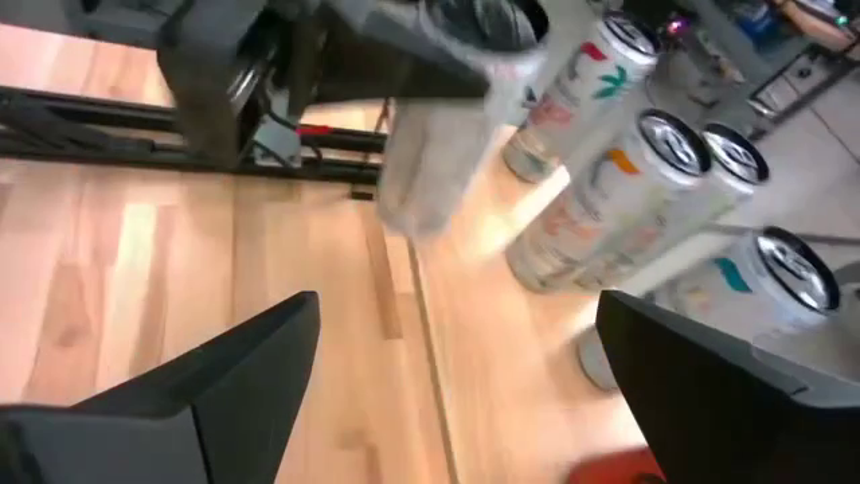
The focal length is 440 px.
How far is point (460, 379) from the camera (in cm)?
29.5
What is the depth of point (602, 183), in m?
0.27
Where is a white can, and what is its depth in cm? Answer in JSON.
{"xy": [739, 175], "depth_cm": 26.9}
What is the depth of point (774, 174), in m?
2.99
